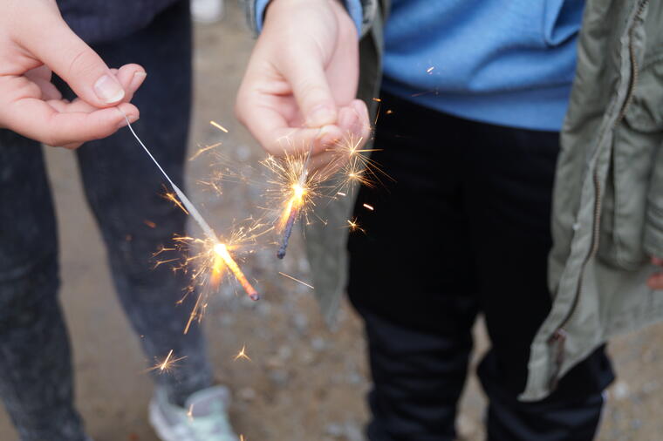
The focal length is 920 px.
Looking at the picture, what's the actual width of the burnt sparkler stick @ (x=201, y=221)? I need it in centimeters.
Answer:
0.5 centimetres.
